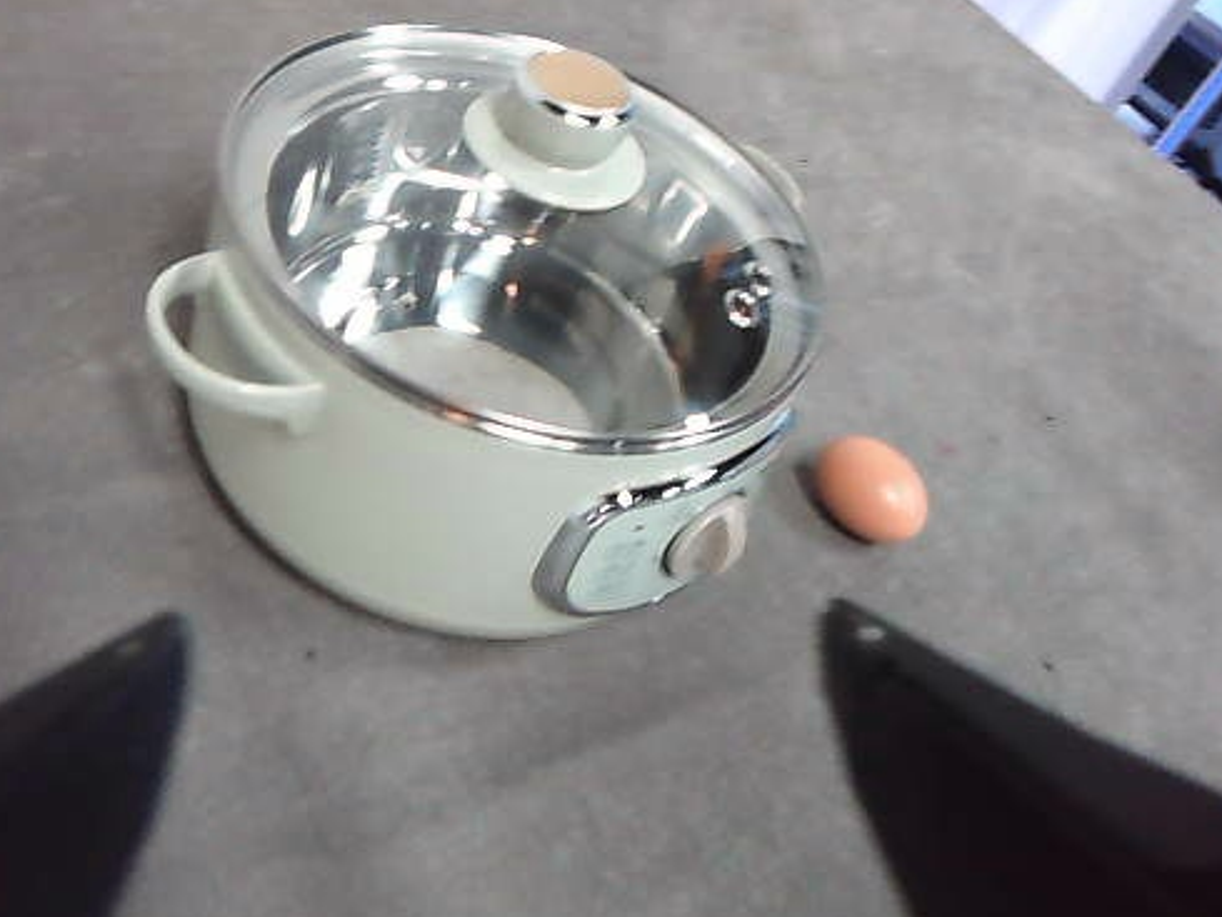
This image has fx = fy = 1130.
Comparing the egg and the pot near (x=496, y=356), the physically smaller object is the egg.
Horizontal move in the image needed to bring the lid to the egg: right.
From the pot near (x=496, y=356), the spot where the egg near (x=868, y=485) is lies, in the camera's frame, 17.8 centimetres to the right, 6.3 centimetres down and 0.3 centimetres back.
